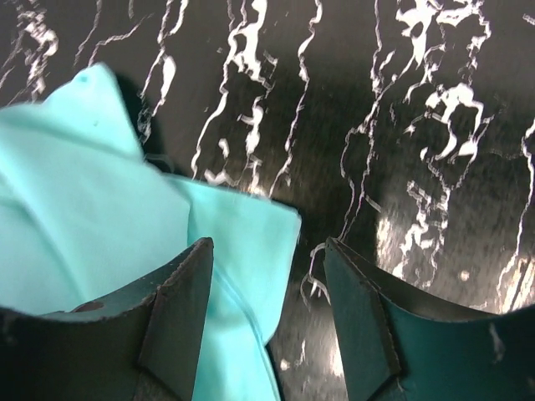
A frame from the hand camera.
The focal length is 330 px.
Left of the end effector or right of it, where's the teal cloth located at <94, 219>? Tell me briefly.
Left, that's it.
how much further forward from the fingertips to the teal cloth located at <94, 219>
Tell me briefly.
That'd be 0.025m.
